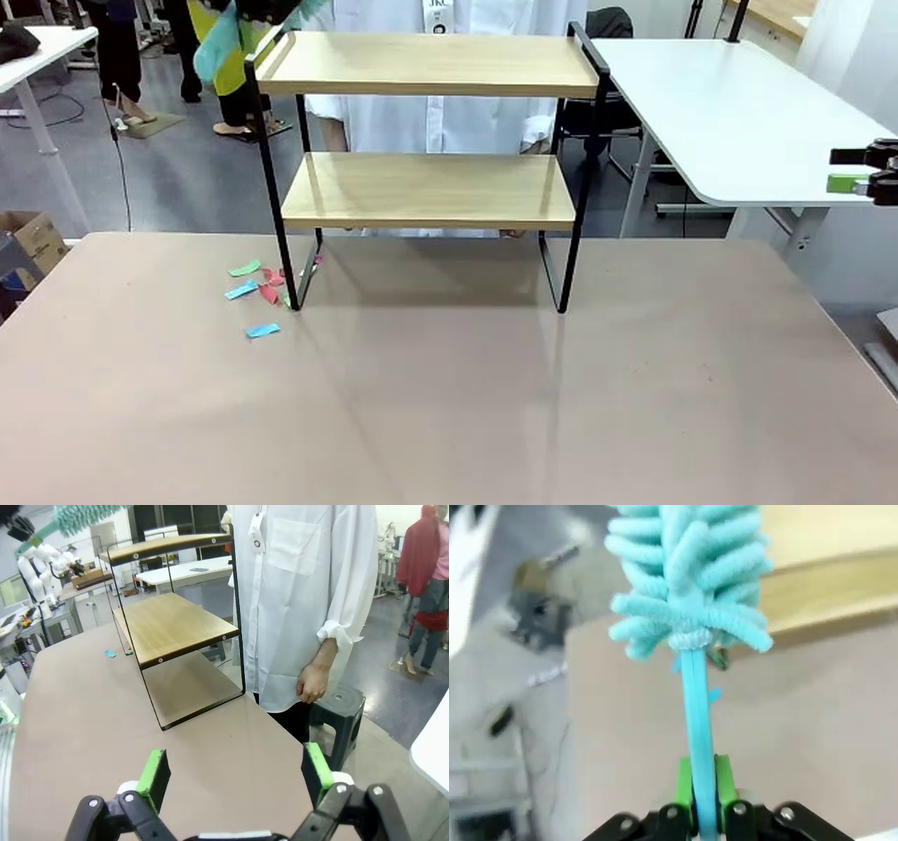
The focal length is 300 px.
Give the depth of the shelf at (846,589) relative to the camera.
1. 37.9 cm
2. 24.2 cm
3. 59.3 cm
1
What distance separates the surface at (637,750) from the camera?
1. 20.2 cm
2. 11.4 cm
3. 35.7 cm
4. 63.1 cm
4
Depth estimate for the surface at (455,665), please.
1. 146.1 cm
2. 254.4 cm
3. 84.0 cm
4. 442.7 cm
2
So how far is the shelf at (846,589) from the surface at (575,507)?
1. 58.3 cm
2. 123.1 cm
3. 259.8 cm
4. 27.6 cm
3
